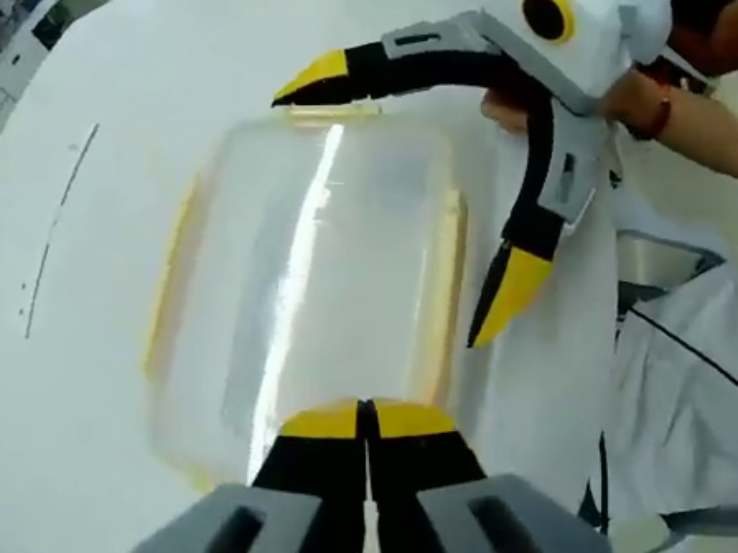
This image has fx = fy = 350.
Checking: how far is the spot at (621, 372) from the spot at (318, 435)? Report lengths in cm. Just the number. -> 46.1
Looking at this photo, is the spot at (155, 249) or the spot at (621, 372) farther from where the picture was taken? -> spot at (621, 372)
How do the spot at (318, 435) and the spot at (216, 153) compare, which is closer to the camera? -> spot at (318, 435)
